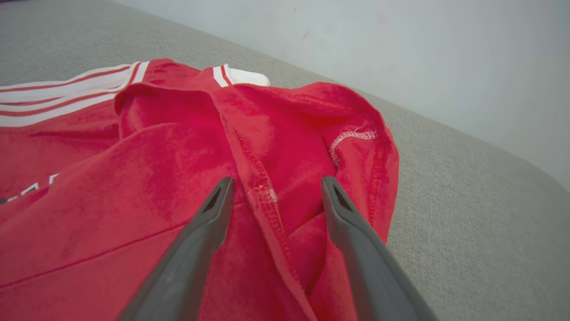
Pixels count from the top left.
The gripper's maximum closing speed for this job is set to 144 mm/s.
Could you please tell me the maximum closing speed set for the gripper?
144 mm/s.

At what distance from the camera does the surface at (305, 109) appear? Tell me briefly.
I'd estimate 6.7in.

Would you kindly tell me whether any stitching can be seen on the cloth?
Yes, there is visible stitching along the seams.

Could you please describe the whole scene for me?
A red garment with white stripes lies loosely spread on a grey, textured surface, with a plain pale area beyond it. Two dark gripper fingers reach in from the bottom of the view, over the fabric.

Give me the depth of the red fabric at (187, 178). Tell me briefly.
About 4.8in from the camera.

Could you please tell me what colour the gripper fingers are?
Dark grey or black.

